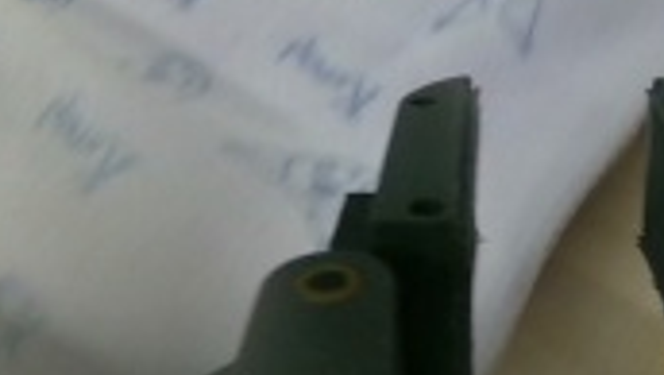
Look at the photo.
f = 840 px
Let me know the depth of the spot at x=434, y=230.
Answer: About 76 millimetres.
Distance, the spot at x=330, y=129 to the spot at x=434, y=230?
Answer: About 93 millimetres.
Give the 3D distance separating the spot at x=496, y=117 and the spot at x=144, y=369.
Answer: About 71 millimetres.
